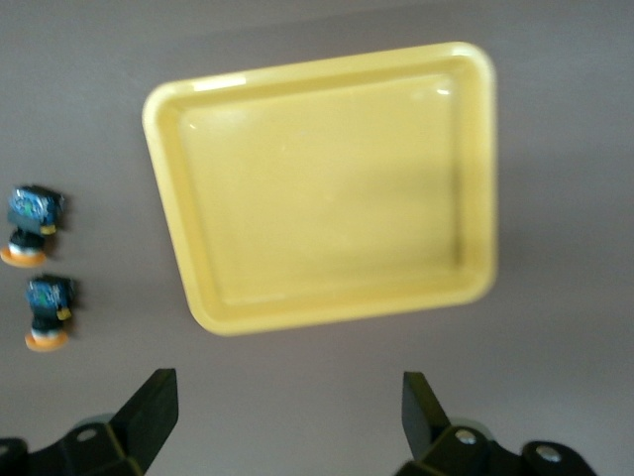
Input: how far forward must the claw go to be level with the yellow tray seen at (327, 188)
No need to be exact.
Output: Looks like 0.26 metres.
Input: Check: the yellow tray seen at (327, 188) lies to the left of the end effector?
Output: No.
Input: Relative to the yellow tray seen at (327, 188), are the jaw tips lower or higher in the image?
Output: The jaw tips are lower in the image.
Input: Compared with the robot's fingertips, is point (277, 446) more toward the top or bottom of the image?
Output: Point (277, 446) is closer to the bottom edge than the robot's fingertips.
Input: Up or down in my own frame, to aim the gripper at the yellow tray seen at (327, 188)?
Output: It's up.
